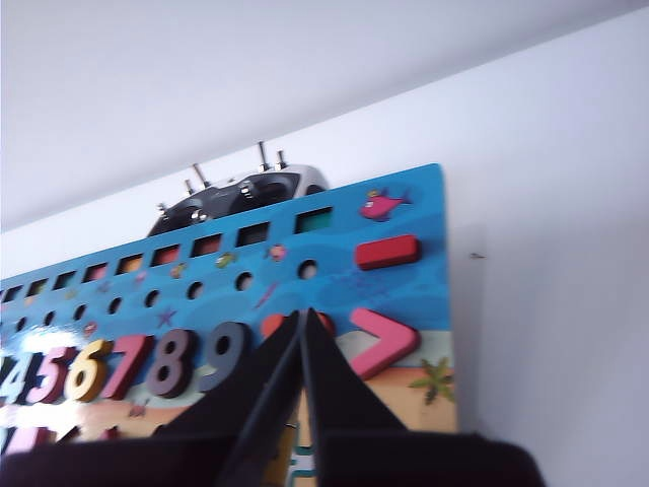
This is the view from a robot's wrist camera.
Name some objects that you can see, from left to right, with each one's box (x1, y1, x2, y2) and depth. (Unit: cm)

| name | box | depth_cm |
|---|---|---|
| colorful wooden number | [0, 353, 43, 404] | 32.9 |
| colorful wooden number | [4, 427, 52, 455] | 29.5 |
| colorful wooden number | [26, 347, 76, 404] | 31.6 |
| colorful wooden number | [64, 339, 113, 402] | 29.3 |
| colorful wooden number | [100, 335, 153, 400] | 28.4 |
| colorful wooden number | [146, 329, 197, 399] | 26.0 |
| black remote controller | [148, 142, 328, 236] | 35.0 |
| colorful wooden number | [199, 322, 250, 392] | 25.9 |
| colorful wooden number | [350, 307, 420, 379] | 20.3 |
| red wooden minus sign | [355, 234, 421, 270] | 22.8 |

